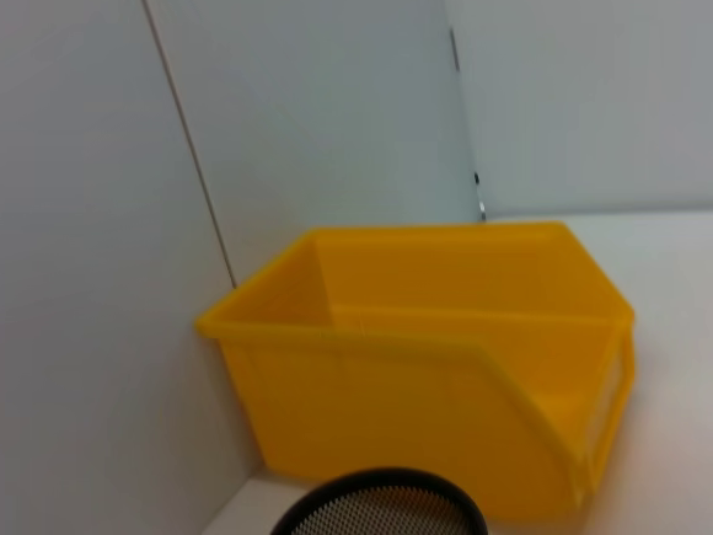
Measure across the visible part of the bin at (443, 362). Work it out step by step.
Physical size ≈ 23.8 cm
Opposite edges: (231, 381), (633, 371)
Apparent size = √((633 - 231)² + (381 - 371)²) = 402 px
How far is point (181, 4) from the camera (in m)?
0.440
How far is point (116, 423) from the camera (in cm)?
40.3
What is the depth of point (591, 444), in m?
0.374
